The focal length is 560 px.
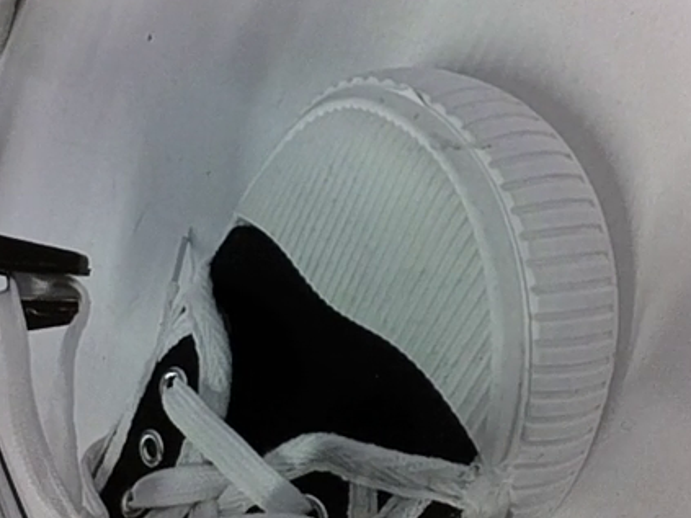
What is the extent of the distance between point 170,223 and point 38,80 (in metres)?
0.24

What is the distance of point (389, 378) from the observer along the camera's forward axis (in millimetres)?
94

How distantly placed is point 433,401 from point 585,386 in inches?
1.06

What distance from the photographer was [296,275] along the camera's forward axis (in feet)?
0.36

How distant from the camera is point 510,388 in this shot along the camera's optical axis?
3.29 inches

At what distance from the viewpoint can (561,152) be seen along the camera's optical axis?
0.10 m

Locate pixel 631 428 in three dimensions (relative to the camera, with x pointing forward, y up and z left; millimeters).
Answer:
(102, -35, -59)

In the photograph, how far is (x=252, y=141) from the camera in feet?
0.61

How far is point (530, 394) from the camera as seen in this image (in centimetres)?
8.4

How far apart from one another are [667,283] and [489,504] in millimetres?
56

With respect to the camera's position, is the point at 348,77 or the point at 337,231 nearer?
the point at 337,231

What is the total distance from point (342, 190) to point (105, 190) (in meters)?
0.19

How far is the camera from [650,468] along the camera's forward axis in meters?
0.10

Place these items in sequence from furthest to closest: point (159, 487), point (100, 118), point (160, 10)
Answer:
point (100, 118), point (160, 10), point (159, 487)

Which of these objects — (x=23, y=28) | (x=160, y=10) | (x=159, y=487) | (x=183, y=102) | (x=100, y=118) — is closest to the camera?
(x=159, y=487)

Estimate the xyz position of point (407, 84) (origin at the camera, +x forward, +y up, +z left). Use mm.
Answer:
(101, 32, -11)

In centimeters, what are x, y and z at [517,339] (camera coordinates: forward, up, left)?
(8.4, -1.2, -2.7)

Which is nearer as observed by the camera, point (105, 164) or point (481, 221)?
point (481, 221)

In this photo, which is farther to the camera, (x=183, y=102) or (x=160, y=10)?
(x=160, y=10)

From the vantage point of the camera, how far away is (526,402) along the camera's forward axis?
84 mm

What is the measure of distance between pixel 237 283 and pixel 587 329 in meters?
0.07

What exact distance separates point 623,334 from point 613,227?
0.02 meters

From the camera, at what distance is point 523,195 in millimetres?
89
